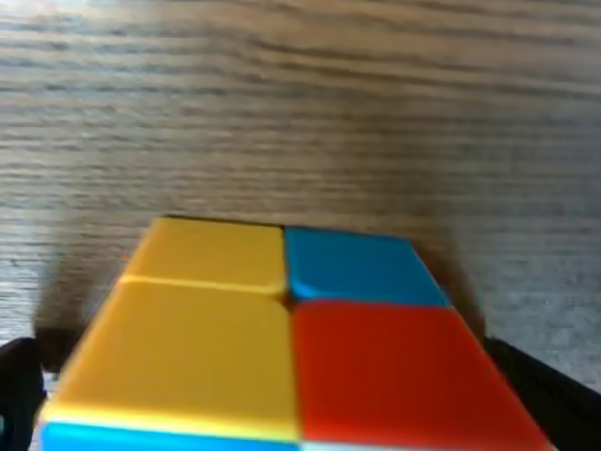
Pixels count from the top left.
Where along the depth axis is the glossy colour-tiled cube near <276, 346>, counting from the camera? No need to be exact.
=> 6 cm
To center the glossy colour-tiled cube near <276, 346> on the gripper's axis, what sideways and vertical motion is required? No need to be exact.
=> right 0 cm / up 3 cm
